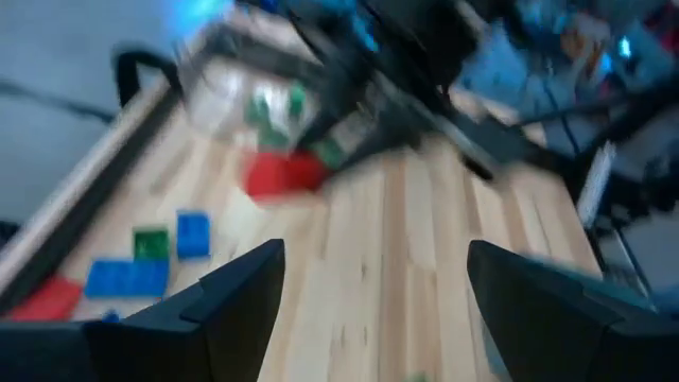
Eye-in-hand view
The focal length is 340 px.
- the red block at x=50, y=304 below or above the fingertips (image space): Below.
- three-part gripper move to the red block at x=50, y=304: 25.6 cm left, 12.8 cm down, 13.9 cm forward.
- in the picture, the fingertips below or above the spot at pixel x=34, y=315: Above.
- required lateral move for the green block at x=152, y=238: Left.
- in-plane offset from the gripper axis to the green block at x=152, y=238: 20.1 cm left, 10.2 cm down.
